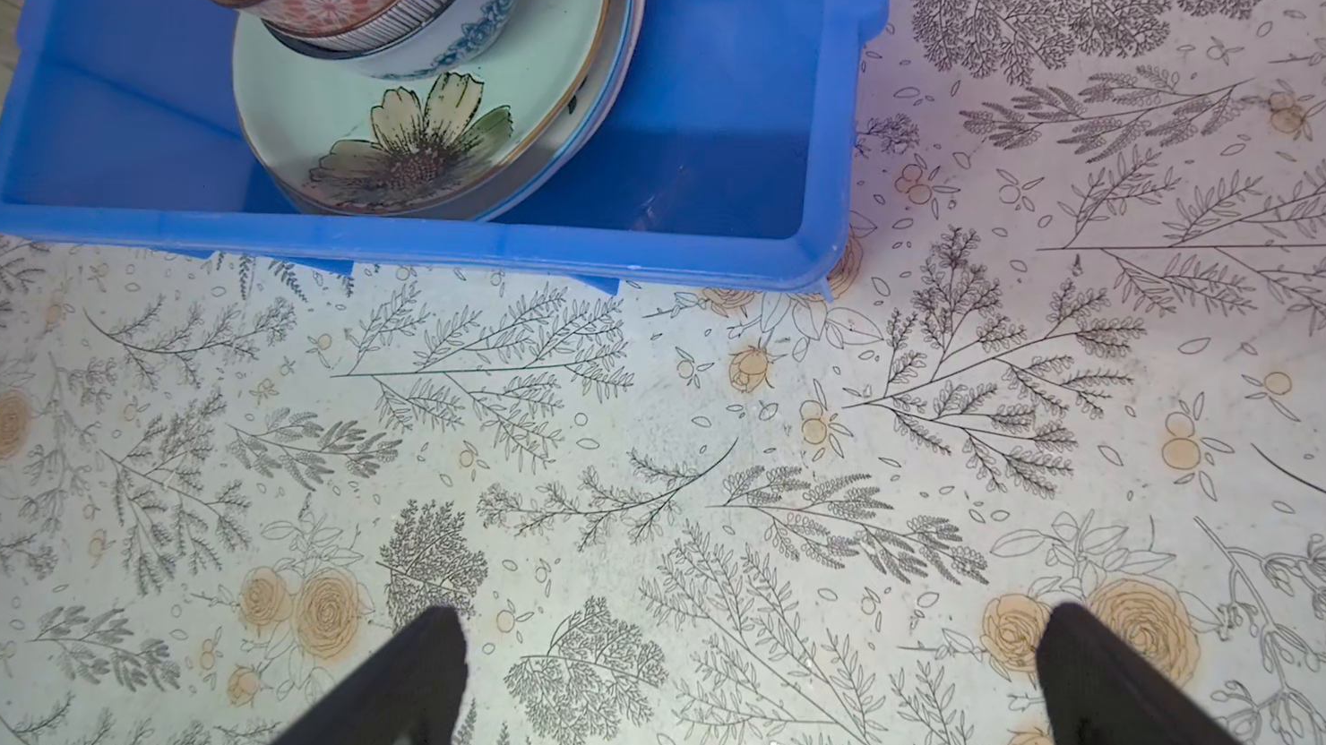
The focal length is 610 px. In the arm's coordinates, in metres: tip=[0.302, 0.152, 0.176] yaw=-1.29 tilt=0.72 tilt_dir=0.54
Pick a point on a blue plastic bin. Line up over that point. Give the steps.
Blue plastic bin: at (705, 189)
Where the gripper would land: (834, 521)
Gap right in the picture ≈ -0.054 m
Gap up in the picture ≈ 0.138 m
Picture right, in the arm's axes = (cos(yaw), sin(yaw)) = (cos(-1.29), sin(-1.29)) = (0.277, -0.961)
Picture up, in the arm's axes = (-sin(yaw), cos(yaw)) = (0.961, 0.277)
Move = gap right × picture right + gap up × picture up = -0.054 × (0.277, -0.961) + 0.138 × (0.961, 0.277) = (0.118, 0.090) m
Goal = tip + move = (0.302, 0.152) + (0.118, 0.090) = (0.420, 0.242) m
Length of the move = √(0.118² + 0.090²) = 0.148 m
Lined up to begin with (within 0.02 m)? 0.148 ≥ 0.02, so no
